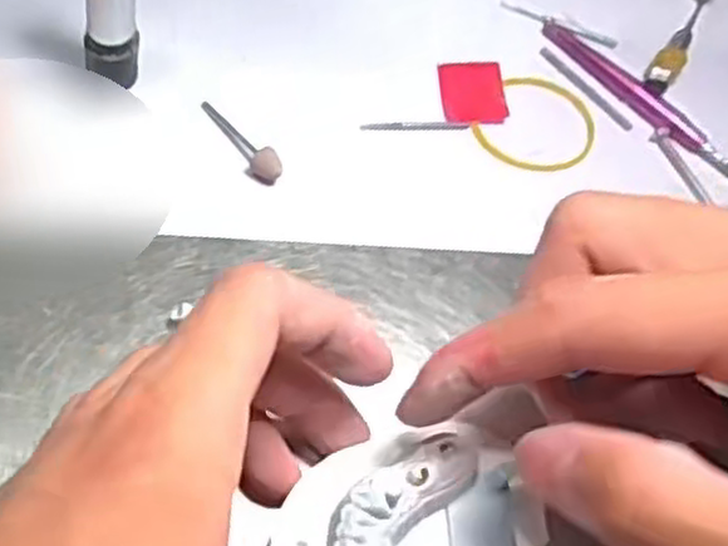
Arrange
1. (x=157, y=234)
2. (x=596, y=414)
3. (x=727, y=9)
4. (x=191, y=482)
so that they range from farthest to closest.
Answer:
(x=727, y=9) > (x=157, y=234) > (x=596, y=414) > (x=191, y=482)

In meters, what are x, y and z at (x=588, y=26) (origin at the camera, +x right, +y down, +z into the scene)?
(0.077, -0.089, 0.356)

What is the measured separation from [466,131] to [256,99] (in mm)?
72

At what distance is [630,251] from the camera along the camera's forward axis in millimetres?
204

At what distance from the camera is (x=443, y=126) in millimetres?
313

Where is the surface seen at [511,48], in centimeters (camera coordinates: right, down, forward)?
(4.9, -8.0, 34.1)

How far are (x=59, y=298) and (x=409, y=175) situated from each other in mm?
125

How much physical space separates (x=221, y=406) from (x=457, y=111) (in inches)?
7.46

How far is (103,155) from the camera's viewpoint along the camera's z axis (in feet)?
0.89

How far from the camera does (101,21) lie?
274 millimetres

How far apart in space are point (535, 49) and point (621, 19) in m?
0.04

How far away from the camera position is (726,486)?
6.62 inches

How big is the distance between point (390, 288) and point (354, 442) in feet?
0.20

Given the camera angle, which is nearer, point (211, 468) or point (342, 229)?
point (211, 468)

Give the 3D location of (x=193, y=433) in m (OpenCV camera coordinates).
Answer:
(-0.030, 0.028, 0.146)

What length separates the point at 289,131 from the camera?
298 millimetres

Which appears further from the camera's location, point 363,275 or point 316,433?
point 363,275

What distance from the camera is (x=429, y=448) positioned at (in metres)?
0.22

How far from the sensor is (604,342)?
7.19 inches

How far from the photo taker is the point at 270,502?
8.40 inches

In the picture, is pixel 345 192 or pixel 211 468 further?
pixel 345 192

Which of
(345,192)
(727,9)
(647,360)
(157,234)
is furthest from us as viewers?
(727,9)

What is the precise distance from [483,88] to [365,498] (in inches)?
6.93
